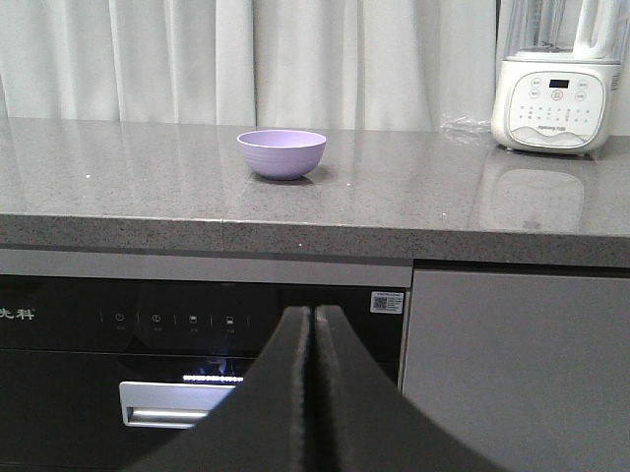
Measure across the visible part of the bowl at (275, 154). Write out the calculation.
Actual span ≈ 11.2 cm
Opposite edges: (243, 154), (322, 154)
Span in pixels = 322 - 243 = 79 px
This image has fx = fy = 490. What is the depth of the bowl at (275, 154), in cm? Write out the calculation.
Distance = focal length × actual span / span in pixels = 490 × 11.2 / 79 = 69.5 cm
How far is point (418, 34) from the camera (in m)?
1.081
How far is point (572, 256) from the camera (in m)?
0.558
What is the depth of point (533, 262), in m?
0.561
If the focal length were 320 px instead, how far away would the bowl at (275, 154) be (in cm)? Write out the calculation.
Distance = focal length × actual span / span in pixels = 320 × 11.2 / 79 = 45.4 cm
